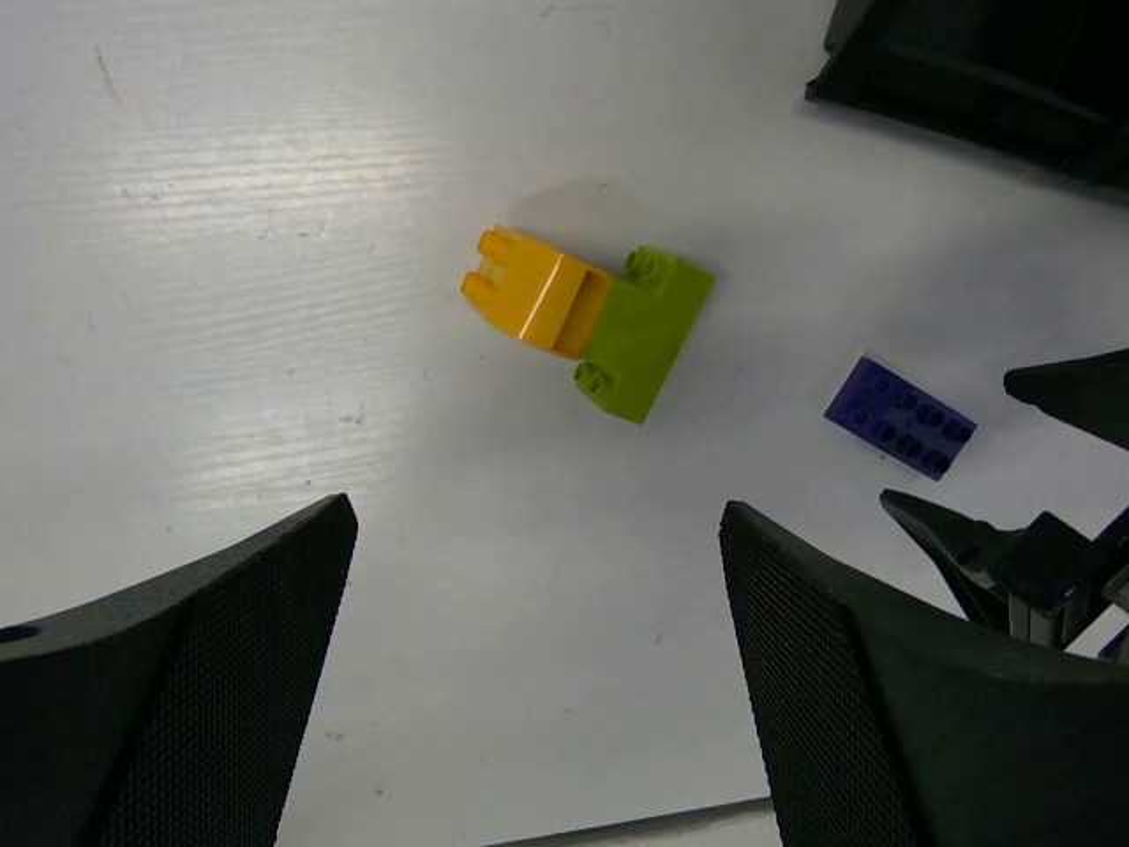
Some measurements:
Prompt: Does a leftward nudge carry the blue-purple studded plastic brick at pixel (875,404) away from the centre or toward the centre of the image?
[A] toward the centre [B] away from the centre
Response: A

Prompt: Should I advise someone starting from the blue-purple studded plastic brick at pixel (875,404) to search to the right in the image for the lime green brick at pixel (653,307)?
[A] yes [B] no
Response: B

